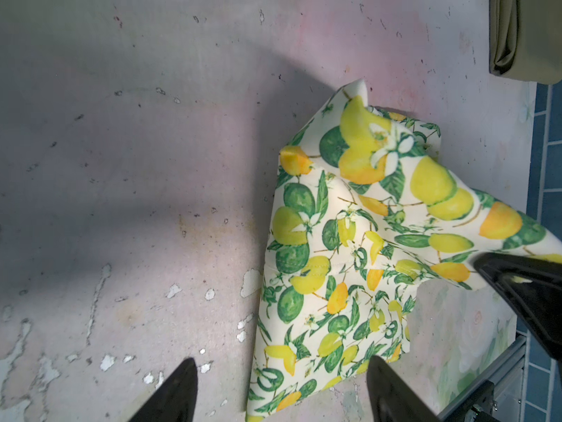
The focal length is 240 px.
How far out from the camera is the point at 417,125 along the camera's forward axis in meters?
0.234

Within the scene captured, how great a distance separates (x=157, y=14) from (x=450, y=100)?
331 millimetres

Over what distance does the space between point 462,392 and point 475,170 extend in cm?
34.1

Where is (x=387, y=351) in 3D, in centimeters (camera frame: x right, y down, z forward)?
(10.8, 13.4, 23.3)

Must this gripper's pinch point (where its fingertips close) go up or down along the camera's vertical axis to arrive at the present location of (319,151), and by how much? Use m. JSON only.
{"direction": "up", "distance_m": 0.084}

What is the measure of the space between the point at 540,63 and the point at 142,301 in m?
0.595

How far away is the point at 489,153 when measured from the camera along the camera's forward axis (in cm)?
37.6

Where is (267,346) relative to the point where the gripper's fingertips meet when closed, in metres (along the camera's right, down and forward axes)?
(-0.010, 0.032, 0.063)

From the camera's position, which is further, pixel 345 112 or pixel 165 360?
pixel 165 360

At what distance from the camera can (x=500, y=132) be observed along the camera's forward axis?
0.392m

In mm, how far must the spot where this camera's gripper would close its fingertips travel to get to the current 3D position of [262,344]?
74

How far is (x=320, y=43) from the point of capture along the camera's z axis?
0.193m

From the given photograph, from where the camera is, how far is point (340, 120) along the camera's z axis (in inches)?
4.72

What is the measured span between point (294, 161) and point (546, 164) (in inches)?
26.58

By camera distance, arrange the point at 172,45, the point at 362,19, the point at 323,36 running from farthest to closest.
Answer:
the point at 362,19
the point at 323,36
the point at 172,45

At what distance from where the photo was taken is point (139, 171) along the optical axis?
0.441 ft

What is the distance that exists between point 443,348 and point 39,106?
0.476 metres

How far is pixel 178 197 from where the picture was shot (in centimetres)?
14.5

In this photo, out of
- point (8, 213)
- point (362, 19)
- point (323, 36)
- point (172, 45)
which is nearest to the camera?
point (8, 213)

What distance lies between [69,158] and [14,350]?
90mm

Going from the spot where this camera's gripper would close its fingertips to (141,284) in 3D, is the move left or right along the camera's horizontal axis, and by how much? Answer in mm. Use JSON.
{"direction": "left", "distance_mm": 83}

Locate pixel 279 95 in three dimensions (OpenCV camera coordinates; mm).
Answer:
(-2, -78, 176)

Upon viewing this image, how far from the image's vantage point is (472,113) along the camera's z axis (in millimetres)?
336

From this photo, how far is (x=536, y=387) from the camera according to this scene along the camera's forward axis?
52.5 cm

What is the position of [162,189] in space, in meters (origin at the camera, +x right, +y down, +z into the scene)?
(-0.070, -0.011, 0.140)

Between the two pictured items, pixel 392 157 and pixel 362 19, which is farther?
pixel 362 19

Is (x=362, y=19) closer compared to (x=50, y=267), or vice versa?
(x=50, y=267)
